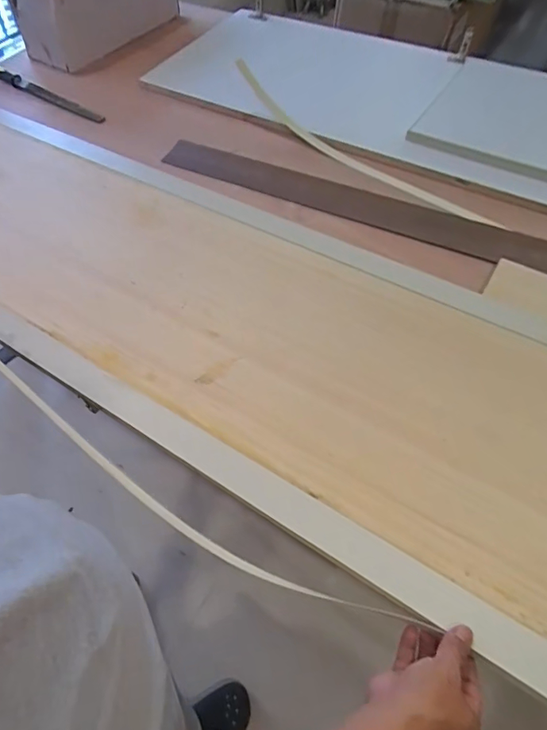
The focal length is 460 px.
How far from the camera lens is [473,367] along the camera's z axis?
26.48 inches

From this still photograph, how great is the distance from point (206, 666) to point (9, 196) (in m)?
1.17

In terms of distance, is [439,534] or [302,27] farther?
[302,27]

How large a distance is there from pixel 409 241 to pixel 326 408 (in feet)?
1.23

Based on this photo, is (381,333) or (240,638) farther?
(240,638)

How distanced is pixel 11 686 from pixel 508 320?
736 mm

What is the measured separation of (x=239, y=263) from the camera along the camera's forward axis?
2.515 ft

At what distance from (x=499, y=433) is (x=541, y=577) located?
0.17 meters

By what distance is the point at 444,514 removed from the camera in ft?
1.85

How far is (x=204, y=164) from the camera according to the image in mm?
981

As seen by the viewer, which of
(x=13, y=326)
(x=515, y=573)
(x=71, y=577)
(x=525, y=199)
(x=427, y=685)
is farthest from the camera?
(x=525, y=199)

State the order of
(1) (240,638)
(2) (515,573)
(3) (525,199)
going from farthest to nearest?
(1) (240,638) > (3) (525,199) > (2) (515,573)

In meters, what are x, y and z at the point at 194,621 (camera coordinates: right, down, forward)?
(-0.217, 0.652, 1.159)

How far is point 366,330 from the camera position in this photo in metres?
0.70

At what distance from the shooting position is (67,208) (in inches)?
34.00

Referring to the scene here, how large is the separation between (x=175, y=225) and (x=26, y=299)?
289 mm

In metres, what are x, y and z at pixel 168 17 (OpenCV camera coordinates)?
(-0.313, -0.991, 1.289)

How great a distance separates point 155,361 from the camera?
2.149 feet

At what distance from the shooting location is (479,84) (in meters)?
1.09

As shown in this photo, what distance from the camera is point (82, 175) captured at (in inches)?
36.94

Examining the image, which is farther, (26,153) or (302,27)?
(302,27)

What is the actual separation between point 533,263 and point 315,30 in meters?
0.89

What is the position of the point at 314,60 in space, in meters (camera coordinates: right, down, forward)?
(0.094, -0.834, 1.294)
